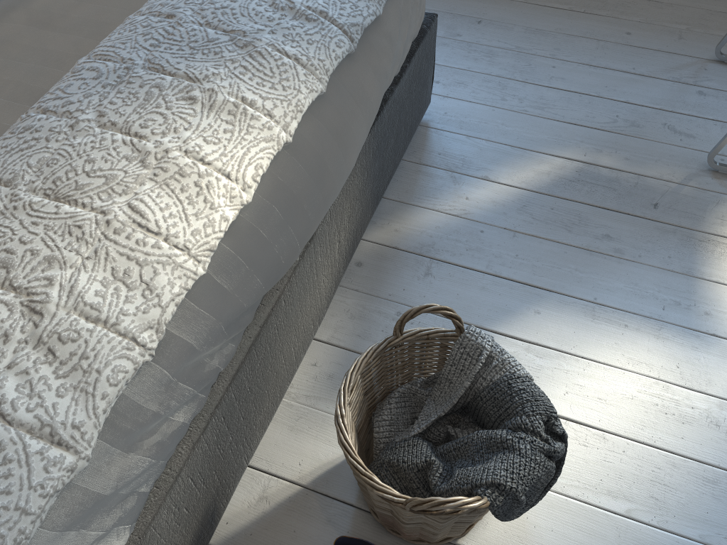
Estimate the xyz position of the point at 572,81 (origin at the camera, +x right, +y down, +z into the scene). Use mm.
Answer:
(657, -637, 1977)

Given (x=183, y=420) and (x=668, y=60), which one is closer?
(x=183, y=420)

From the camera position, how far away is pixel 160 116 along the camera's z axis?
936mm

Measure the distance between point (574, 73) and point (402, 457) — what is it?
4.90 ft

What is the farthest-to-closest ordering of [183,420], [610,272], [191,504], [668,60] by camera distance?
[668,60] > [610,272] > [191,504] > [183,420]

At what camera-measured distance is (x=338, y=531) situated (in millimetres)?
1153

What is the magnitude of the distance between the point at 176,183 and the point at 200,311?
0.18 m

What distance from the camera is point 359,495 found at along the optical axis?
119cm

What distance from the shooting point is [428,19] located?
1619 mm

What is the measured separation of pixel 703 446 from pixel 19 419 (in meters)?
1.20

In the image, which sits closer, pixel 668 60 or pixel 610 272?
pixel 610 272

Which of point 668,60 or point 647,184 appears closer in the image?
point 647,184

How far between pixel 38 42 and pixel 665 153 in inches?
61.7

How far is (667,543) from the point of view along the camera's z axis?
1132 mm

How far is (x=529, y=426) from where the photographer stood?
945mm

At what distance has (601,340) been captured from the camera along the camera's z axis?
1394 millimetres

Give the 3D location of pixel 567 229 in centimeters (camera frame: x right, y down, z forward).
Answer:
(52, -14, 160)

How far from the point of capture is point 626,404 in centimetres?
130

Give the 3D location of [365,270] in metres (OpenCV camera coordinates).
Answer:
(0.00, -0.03, 1.53)

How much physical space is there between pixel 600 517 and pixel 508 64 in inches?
56.5

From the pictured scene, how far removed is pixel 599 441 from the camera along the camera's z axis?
1.25 m

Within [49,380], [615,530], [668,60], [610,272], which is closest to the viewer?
[49,380]

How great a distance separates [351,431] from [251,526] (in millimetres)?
314
